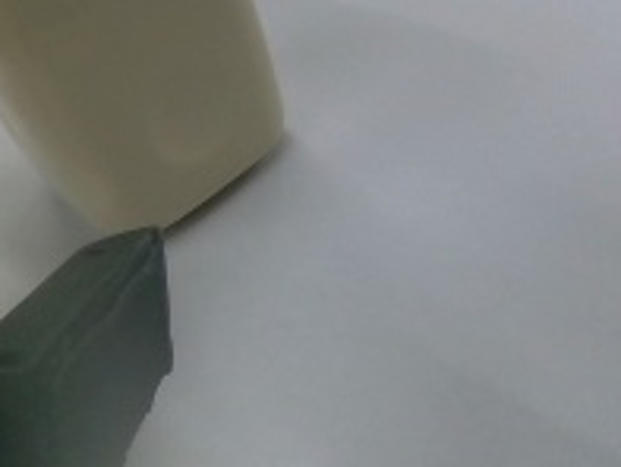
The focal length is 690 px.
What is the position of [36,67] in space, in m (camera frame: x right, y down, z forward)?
(-0.071, -0.043, 0.182)

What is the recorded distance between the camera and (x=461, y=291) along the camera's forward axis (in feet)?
0.656

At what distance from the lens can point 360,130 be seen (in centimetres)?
25.7

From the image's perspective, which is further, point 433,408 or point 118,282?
point 433,408

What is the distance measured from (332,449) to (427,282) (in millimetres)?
58

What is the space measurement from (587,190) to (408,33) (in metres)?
0.116

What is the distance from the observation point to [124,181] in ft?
0.704

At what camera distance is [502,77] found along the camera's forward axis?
0.260 meters

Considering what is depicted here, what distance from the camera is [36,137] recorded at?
20.4 centimetres

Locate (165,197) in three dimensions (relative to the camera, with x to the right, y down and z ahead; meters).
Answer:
(-0.046, -0.012, 0.227)

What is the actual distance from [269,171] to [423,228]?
65 millimetres

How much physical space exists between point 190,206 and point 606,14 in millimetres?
186

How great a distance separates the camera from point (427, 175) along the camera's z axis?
0.234 metres

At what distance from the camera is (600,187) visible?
0.702 feet

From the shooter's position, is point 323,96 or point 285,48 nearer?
point 323,96

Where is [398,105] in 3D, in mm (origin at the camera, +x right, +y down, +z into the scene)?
(35, -49, 262)

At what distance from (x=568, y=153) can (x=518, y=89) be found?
0.129 feet

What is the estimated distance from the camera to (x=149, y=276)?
9.2cm

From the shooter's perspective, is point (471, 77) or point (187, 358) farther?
point (471, 77)

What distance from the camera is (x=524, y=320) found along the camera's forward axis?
189mm

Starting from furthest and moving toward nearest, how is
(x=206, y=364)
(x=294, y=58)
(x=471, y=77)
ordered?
(x=294, y=58), (x=471, y=77), (x=206, y=364)

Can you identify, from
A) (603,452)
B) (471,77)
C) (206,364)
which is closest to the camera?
(603,452)

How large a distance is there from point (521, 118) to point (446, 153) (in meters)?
0.032
